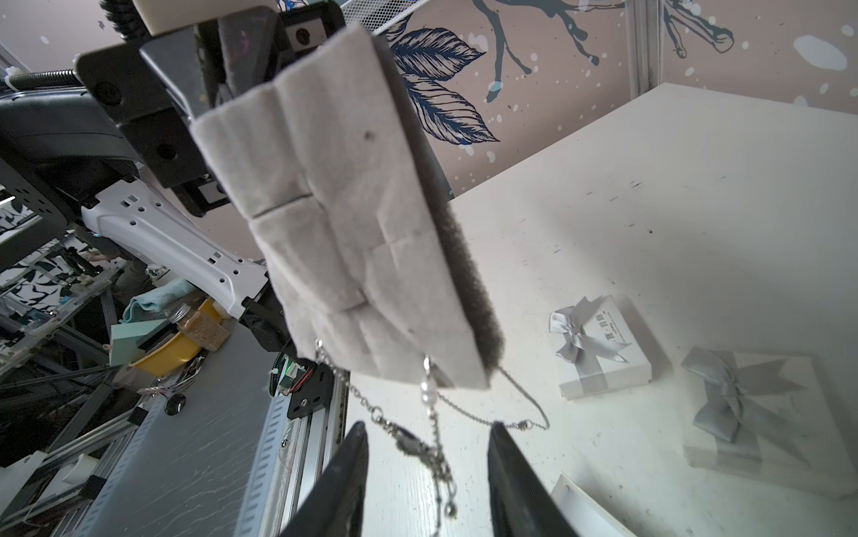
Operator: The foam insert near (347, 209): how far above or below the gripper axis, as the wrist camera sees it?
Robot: You need 70 mm up.
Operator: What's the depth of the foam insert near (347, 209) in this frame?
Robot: It's roughly 60 mm from the lens.
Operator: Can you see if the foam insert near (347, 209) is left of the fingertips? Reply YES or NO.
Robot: YES
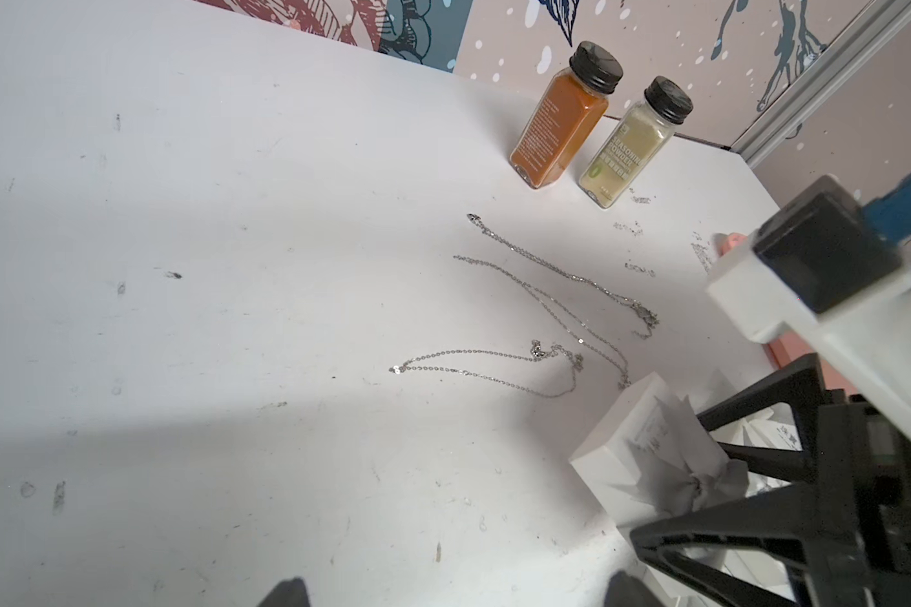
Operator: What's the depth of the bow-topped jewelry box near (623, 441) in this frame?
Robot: It's roughly 202 mm from the lens.
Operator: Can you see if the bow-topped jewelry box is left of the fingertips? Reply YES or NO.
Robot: NO
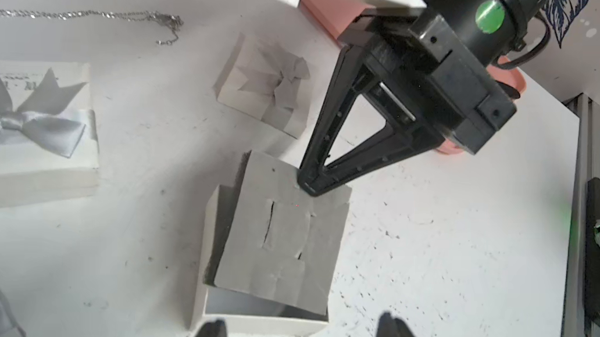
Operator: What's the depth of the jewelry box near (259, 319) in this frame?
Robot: It's roughly 217 mm from the lens.
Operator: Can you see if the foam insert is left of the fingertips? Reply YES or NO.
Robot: YES
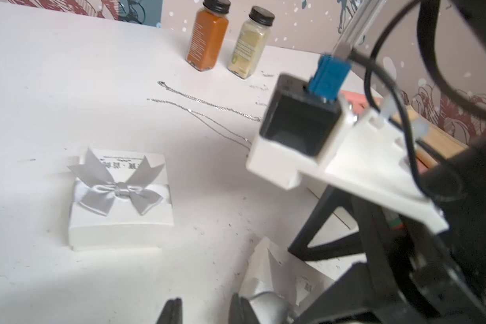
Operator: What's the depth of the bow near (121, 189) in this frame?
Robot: It's roughly 205 mm from the lens.
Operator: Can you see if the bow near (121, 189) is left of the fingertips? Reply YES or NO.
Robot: YES
